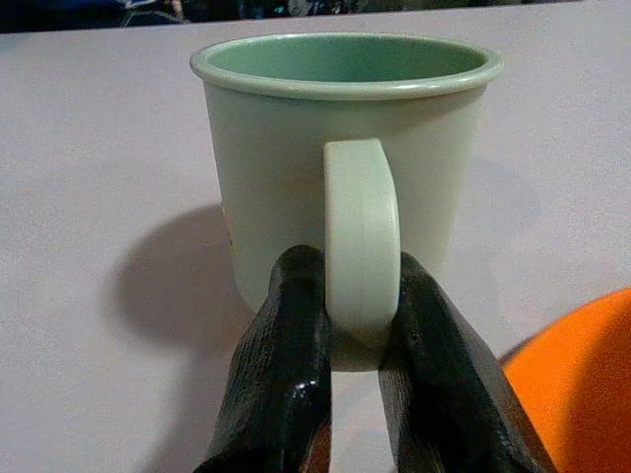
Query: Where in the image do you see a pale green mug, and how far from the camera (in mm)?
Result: (344, 149), 83 mm
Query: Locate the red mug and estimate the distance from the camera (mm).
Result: I can't see the red mug here.
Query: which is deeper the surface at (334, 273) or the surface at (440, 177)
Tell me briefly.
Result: the surface at (440, 177)
